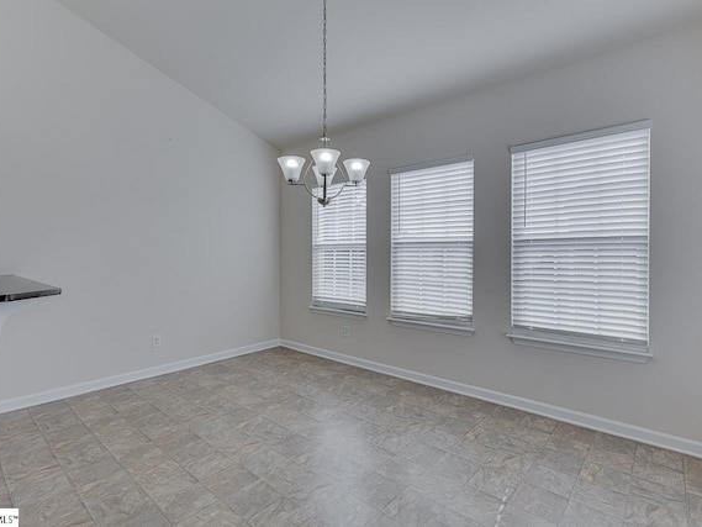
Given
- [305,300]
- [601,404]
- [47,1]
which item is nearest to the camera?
[601,404]

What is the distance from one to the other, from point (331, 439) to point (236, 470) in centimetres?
69

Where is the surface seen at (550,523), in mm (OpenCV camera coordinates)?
(1001, 1303, 1909)

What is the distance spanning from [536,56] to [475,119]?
689mm

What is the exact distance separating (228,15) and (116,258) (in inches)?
101

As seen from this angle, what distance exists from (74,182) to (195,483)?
3027mm

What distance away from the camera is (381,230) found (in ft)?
14.0

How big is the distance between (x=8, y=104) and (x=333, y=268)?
3.40 m

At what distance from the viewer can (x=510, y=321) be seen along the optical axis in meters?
3.33

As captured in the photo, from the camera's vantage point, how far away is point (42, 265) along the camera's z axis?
11.5 ft

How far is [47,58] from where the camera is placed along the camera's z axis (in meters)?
3.52

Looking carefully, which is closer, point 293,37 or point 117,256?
point 293,37

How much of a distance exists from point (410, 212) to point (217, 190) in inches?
94.7

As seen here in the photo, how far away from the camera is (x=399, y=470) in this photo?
2.40 m

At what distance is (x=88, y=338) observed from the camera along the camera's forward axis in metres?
3.80

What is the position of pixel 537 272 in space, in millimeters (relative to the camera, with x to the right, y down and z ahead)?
(1551, 72, 3174)

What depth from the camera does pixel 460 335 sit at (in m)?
3.65

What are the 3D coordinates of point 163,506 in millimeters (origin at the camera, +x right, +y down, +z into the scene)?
(-1001, 1299, 2070)

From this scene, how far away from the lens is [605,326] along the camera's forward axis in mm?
2841

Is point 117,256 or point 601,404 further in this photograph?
point 117,256

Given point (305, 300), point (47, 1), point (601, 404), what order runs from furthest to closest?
point (305, 300) → point (47, 1) → point (601, 404)

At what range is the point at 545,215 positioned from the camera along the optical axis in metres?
3.10
